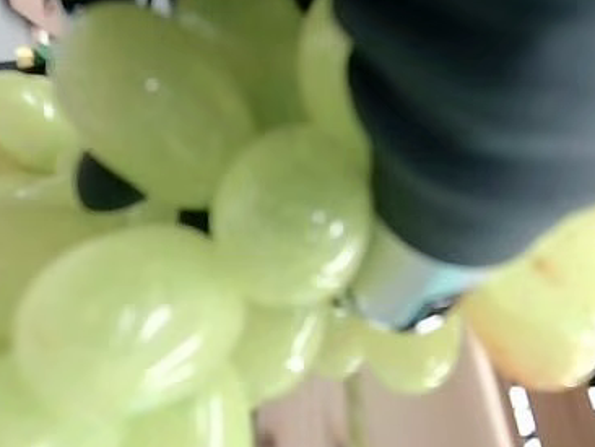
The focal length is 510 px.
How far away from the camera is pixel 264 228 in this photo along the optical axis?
0.228 feet

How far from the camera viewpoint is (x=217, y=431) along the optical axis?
2.99 inches

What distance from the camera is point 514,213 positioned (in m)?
0.066

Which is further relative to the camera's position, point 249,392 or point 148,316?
point 249,392

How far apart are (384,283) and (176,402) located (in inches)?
1.46

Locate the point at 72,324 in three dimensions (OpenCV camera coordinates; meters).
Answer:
(-0.028, 0.013, 0.062)

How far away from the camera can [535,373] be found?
4.61 inches

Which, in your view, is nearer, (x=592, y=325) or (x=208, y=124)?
(x=208, y=124)

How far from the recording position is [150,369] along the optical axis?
0.207 ft

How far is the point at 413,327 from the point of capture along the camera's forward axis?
8.7cm

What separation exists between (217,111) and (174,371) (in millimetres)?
38

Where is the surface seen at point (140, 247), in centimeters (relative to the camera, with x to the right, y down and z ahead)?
(-2.1, 0.3, 6.8)

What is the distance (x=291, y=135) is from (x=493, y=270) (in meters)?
0.036

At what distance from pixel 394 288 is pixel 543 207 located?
2.3cm

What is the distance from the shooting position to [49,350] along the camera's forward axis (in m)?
0.062

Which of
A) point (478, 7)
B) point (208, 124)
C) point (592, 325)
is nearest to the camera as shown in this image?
point (478, 7)

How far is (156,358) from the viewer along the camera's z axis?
0.207 ft
